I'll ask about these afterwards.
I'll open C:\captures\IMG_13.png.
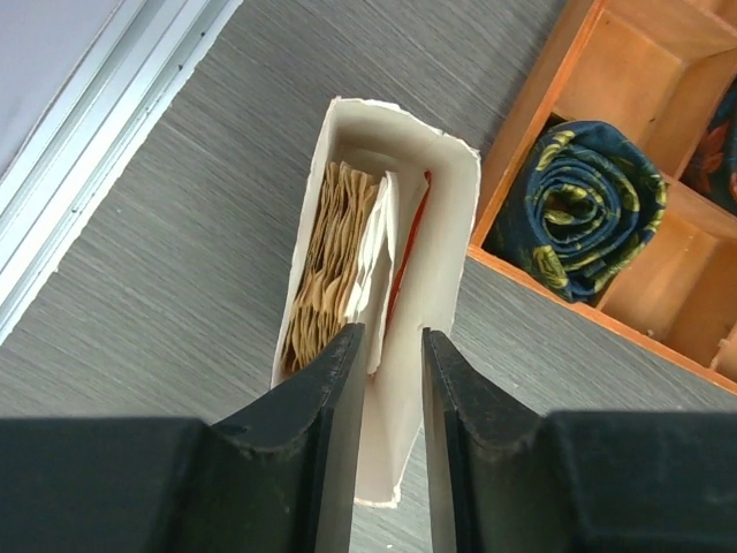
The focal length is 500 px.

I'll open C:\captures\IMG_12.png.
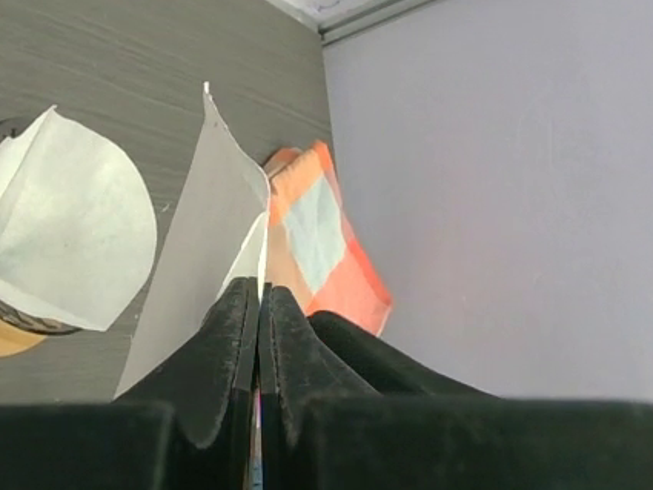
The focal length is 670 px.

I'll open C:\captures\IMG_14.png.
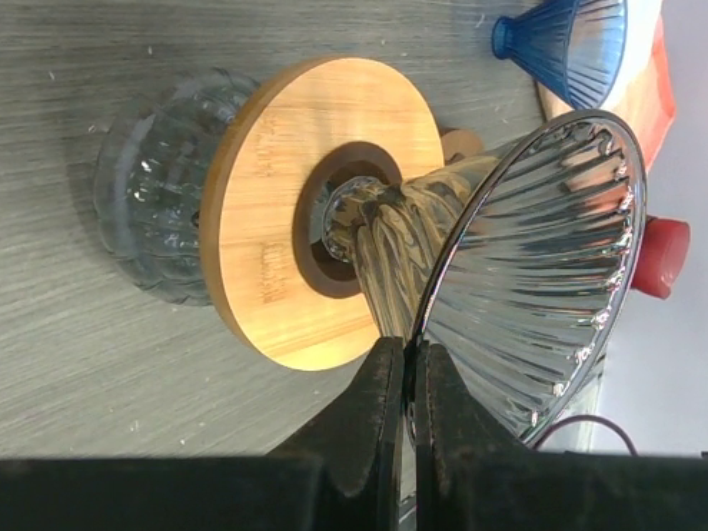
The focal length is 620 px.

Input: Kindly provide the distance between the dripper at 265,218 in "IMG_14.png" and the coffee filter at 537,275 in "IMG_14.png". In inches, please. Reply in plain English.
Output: The 3D distance between the dripper at 265,218 in "IMG_14.png" and the coffee filter at 537,275 in "IMG_14.png" comes to 3.6 inches.
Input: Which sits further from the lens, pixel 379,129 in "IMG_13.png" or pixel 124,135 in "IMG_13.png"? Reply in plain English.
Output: In terms of distance to the camera, between pixel 124,135 in "IMG_13.png" and pixel 379,129 in "IMG_13.png" the larger belongs to pixel 124,135 in "IMG_13.png".
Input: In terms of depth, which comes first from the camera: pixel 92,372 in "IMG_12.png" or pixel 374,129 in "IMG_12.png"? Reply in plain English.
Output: Of pixel 374,129 in "IMG_12.png" and pixel 92,372 in "IMG_12.png", the one nearer the lens is pixel 92,372 in "IMG_12.png".
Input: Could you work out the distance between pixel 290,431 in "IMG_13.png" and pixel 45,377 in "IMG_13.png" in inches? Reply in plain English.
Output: Taking depth into account, pixel 290,431 in "IMG_13.png" and pixel 45,377 in "IMG_13.png" are 11.3 inches apart.
